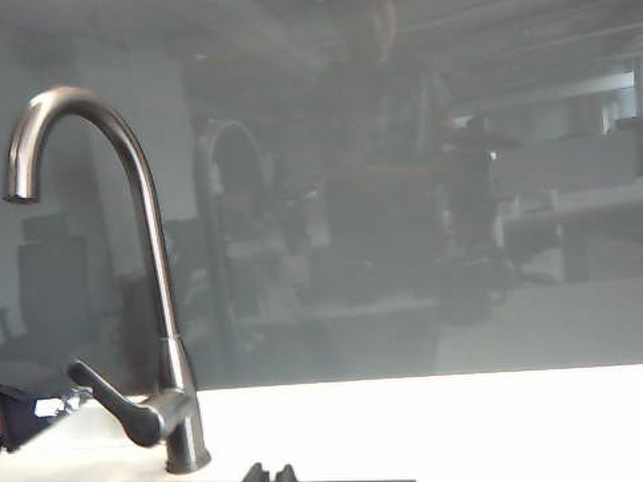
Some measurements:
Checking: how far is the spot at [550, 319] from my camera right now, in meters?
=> 0.617 m
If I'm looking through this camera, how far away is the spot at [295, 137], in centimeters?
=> 65.5 cm
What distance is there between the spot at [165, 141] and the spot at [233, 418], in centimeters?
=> 32.8 cm
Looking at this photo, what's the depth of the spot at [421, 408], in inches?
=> 25.3 in
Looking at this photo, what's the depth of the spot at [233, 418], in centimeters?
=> 69.7 cm
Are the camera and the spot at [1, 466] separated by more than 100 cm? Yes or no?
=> no
